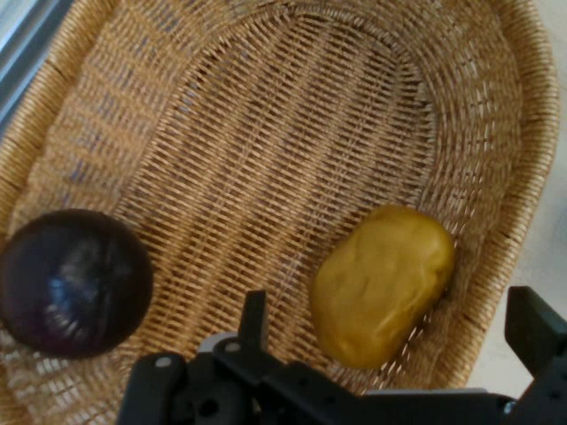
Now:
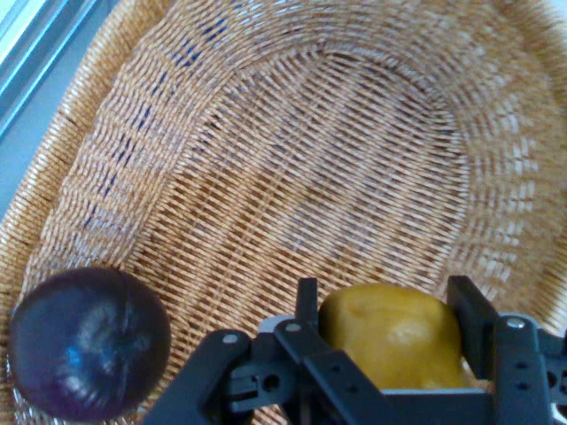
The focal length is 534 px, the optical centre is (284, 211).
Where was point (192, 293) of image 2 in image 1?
[176, 243]
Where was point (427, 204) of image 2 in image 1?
[397, 151]
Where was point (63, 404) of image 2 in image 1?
[45, 332]
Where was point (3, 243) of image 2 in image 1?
out of view
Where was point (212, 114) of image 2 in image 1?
[192, 75]
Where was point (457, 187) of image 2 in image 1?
[425, 133]
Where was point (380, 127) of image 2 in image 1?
[350, 81]
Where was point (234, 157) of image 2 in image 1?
[214, 113]
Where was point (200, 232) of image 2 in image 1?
[183, 185]
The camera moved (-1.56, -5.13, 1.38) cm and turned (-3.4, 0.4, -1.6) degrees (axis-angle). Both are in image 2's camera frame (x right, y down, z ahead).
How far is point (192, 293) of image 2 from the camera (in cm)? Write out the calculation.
In image 1: (176, 243)
Lens distortion: small
With the camera's turn undone = (176, 243) rotated by (3.4, -0.4, 1.6) degrees = (172, 208)
Disparity in y = 208 - 293 = -85 px
Pixels from centre = 208 - 211 = -3 px
Depth = (focal length * move down - pixels from centre * move ahead) / disparity = (534 * (-5.13) - (-3) * 1.38) / (-85) = (-2739.42 - (-4.14)) / (-85) = -2735.28 / (-85) = 32.2 cm
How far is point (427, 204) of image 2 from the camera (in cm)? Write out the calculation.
In image 1: (397, 151)
Lens distortion: small
With the camera's turn undone = (397, 151) rotated by (3.4, -0.4, 1.6) degrees = (396, 122)
Disparity in y = 122 - 204 = -82 px
Pixels from centre = 122 - 211 = -89 px
Depth = (focal length * move down - pixels from centre * move ahead) / disparity = (534 * (-5.13) - (-89) * 1.38) / (-82) = (-2739.42 - (-122.82)) / (-82) = -2616.6 / (-82) = 31.9 cm
